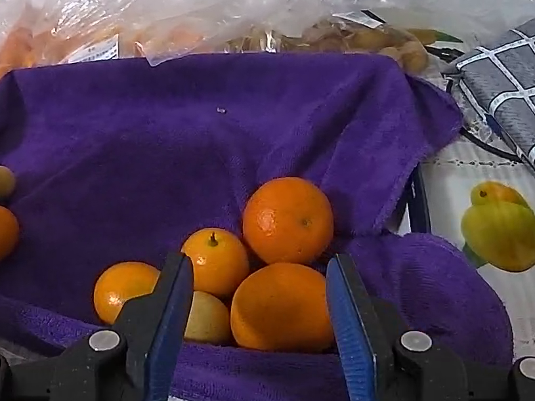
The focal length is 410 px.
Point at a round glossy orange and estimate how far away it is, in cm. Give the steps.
Location: (289, 226)
Opposite edges: (242, 220), (333, 220)
Apparent span = 333 - 242 = 91 px
Physical span ≈ 4.0 cm
Distance = focal length × physical span / apparent span = 410 × 4.0 / 91 = 18.0 cm
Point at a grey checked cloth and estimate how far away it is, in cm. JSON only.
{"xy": [522, 77], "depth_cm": 22.6}
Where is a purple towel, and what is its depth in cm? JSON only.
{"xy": [125, 155], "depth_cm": 26.0}
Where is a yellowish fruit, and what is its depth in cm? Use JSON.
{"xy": [209, 317], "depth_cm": 14.9}
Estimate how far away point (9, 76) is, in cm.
30.8
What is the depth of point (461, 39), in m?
0.293
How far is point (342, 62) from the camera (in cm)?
25.9
